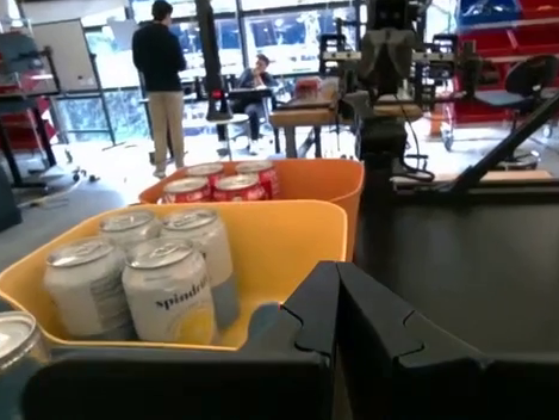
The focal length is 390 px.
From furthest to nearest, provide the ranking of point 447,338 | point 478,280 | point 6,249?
point 6,249, point 478,280, point 447,338

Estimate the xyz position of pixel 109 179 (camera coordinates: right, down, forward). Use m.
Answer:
(-1.777, -0.317, 4.130)

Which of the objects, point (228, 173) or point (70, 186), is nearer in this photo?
point (228, 173)

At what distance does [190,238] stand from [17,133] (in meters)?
4.637

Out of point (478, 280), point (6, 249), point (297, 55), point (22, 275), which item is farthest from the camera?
point (297, 55)

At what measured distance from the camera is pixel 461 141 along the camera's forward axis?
3.379m

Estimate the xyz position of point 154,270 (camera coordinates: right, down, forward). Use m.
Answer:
(-0.096, 0.047, 0.302)

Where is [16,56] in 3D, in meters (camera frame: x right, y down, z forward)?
(-2.501, -1.457, 3.791)

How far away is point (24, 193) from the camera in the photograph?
395.6cm

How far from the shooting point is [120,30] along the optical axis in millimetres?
4078

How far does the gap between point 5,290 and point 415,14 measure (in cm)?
55.7

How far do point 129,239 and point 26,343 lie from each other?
0.567 feet

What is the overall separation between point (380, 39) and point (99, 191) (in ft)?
12.975

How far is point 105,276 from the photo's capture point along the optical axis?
1.080 ft

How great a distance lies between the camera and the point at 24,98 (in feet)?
12.696

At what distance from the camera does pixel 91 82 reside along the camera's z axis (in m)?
4.176

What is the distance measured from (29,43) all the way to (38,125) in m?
0.780

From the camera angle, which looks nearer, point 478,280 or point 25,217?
point 478,280

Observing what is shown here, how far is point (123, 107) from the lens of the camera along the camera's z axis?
4374mm

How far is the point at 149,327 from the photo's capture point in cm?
32.0

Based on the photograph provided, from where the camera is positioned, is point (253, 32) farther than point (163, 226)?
Yes

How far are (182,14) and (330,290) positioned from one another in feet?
13.570

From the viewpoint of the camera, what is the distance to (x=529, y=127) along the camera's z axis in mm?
632
